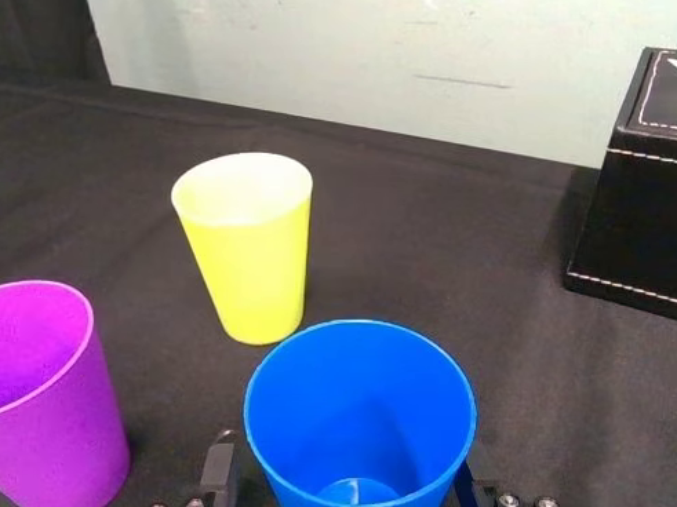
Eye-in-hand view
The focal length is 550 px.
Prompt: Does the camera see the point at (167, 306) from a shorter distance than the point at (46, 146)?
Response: yep

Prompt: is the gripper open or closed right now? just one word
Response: open

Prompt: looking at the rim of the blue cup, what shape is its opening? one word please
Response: round

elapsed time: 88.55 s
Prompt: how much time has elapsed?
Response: 88.55 seconds have elapsed.

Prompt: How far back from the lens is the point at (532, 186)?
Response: About 39.7 cm from the camera.

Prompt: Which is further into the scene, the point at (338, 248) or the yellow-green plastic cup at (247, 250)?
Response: The point at (338, 248), I'd say.

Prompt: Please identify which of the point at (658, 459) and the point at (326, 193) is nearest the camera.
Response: The point at (658, 459) is closer to the camera.

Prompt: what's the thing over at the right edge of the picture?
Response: it's a black box-like object with white stitching along its edges.

